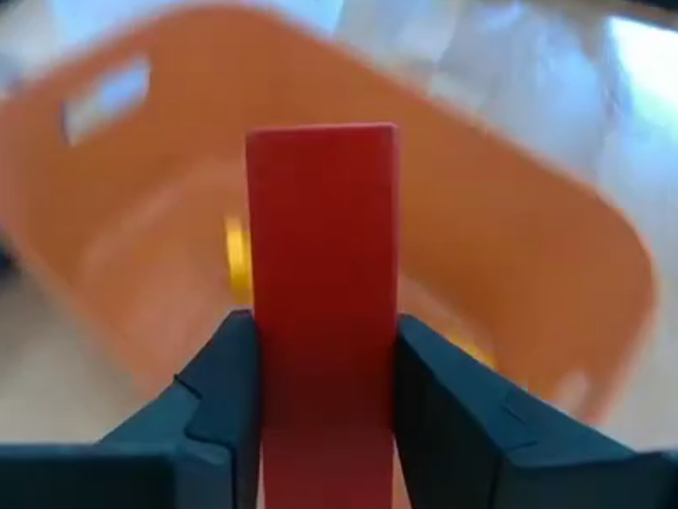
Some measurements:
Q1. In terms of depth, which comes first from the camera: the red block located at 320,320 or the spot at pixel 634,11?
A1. red block located at 320,320

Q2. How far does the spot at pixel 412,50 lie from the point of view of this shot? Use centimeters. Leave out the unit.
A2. 53.6

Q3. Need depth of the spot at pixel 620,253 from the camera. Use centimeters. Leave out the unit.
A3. 27.2

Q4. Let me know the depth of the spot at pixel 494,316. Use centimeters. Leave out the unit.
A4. 33.3

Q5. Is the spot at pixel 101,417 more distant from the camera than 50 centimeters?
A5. No

